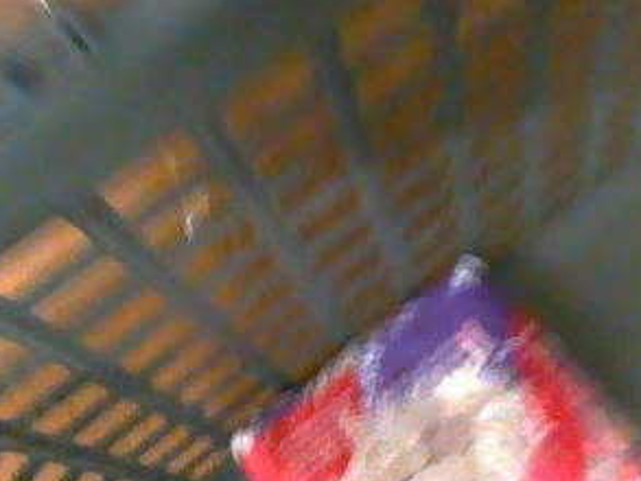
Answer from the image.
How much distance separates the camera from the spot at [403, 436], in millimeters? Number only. 264
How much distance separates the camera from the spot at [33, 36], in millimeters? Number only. 160
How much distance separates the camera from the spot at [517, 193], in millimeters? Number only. 316
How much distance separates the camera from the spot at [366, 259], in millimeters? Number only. 283
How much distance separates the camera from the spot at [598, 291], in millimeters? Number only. 352
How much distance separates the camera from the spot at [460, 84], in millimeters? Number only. 235
